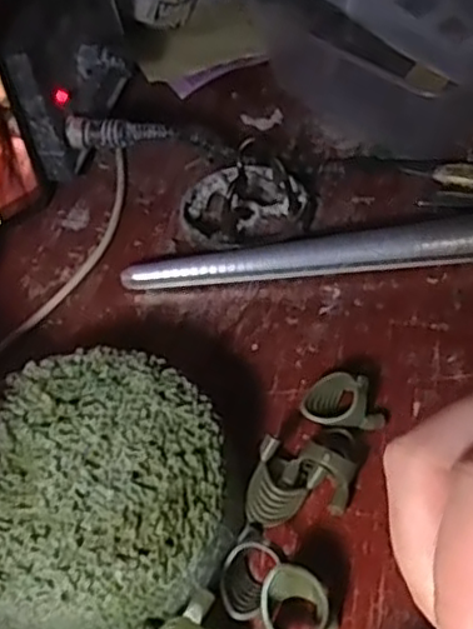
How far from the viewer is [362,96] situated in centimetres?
46.5

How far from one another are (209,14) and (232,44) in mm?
46

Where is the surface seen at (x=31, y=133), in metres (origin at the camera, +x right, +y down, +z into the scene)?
(-0.105, -0.094, 0.406)

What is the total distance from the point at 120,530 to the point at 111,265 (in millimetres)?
171

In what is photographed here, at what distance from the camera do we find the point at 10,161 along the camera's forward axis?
1.324 feet

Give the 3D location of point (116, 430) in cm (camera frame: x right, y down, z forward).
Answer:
(-4.3, 4.2, 28.7)

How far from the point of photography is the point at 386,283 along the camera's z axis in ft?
1.256

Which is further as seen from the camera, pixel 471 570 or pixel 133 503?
pixel 133 503

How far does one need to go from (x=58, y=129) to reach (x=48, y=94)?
0.022 meters

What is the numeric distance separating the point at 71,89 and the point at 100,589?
276 mm

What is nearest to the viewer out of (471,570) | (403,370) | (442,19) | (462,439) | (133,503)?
(471,570)

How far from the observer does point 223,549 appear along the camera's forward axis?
28.6 centimetres

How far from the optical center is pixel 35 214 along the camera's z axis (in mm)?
429

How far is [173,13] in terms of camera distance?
52.3 cm

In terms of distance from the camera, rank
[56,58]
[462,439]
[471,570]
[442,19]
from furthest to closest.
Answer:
1. [442,19]
2. [56,58]
3. [462,439]
4. [471,570]

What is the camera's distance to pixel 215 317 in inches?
14.86

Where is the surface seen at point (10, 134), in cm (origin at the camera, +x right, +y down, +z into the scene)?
(-11.3, -9.1, 39.6)

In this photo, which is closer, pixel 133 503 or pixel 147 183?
pixel 133 503

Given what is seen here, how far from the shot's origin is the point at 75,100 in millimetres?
435

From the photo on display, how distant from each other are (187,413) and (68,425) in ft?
0.140

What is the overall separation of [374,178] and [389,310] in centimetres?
9.5

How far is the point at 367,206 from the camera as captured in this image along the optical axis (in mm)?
419
